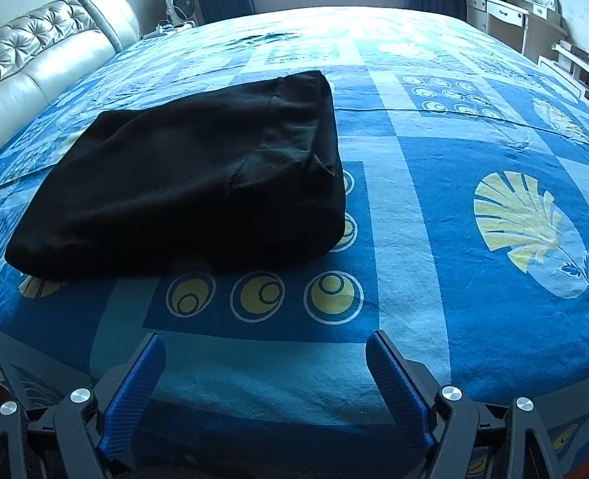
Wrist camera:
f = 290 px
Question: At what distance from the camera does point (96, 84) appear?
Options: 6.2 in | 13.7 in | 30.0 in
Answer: 30.0 in

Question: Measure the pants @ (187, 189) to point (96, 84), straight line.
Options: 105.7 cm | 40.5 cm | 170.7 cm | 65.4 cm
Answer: 105.7 cm

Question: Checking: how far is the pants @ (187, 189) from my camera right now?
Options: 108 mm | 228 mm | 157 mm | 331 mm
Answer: 157 mm

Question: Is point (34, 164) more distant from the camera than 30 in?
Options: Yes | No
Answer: No

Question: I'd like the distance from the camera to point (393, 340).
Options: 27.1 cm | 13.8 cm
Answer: 13.8 cm

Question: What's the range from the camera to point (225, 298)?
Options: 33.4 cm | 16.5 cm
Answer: 16.5 cm

